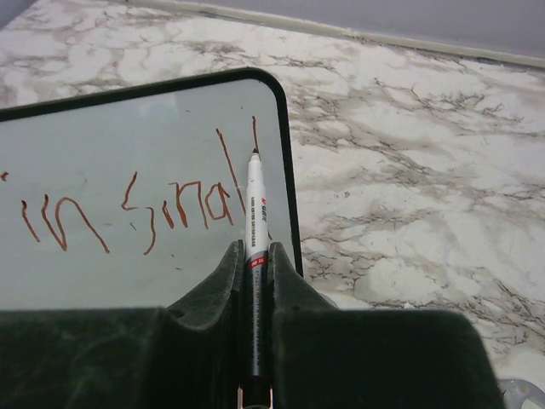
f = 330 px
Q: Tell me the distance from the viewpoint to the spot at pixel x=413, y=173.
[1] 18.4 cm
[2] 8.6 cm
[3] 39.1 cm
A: 3
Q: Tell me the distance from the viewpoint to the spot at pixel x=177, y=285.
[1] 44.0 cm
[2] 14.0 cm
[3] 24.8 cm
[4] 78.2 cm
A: 3
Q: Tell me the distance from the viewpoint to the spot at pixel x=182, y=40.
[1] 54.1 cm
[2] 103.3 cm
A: 1
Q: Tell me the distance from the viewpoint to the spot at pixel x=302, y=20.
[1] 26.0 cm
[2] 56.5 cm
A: 2
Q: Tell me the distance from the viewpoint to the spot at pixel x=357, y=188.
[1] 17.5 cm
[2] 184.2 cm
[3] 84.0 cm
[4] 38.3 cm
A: 4
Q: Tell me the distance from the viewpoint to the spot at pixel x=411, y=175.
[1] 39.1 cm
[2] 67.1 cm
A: 1
